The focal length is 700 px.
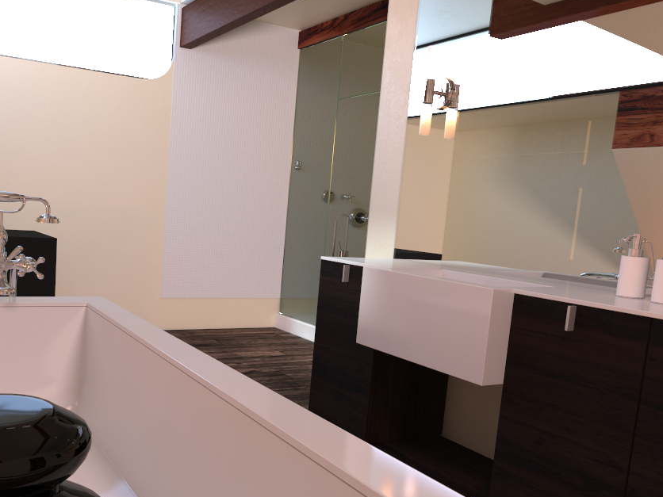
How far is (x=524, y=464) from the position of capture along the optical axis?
1.86m

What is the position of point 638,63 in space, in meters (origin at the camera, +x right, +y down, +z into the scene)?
(0.88, -0.53, 2.06)

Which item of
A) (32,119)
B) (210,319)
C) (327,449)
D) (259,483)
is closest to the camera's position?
(327,449)

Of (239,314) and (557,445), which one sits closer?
(557,445)

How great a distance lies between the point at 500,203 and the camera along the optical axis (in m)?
2.47

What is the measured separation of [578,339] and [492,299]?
0.25 m

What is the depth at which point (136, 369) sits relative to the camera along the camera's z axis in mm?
1877

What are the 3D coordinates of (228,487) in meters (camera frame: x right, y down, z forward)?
(-0.20, 0.46, 1.32)

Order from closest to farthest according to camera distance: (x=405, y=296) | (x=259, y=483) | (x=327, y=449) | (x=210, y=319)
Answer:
(x=327, y=449) < (x=259, y=483) < (x=405, y=296) < (x=210, y=319)

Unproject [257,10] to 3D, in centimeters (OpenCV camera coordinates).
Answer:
(-45, -144, 438)

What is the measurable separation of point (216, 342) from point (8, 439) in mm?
4842

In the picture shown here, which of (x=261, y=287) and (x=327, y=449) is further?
(x=261, y=287)

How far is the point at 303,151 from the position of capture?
5.88 metres

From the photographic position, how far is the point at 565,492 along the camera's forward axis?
1.75m

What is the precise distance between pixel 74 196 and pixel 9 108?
28.4 inches

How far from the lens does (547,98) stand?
7.66ft

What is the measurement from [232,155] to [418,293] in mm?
3900

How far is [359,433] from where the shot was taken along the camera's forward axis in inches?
99.3

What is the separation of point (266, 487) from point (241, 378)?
334mm

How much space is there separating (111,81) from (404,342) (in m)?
3.89

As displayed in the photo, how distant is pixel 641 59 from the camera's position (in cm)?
206

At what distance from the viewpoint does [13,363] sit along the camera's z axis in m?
2.27
